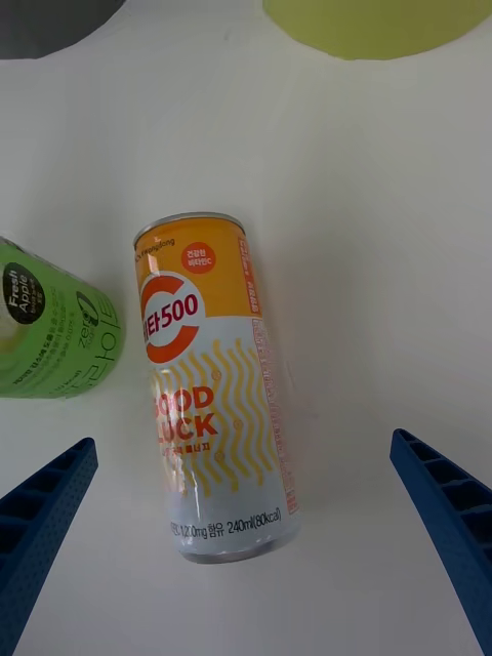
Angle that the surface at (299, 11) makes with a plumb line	3°
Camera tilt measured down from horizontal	76°
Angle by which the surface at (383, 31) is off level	86°
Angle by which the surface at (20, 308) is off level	84°
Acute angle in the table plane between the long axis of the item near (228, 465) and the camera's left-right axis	79°
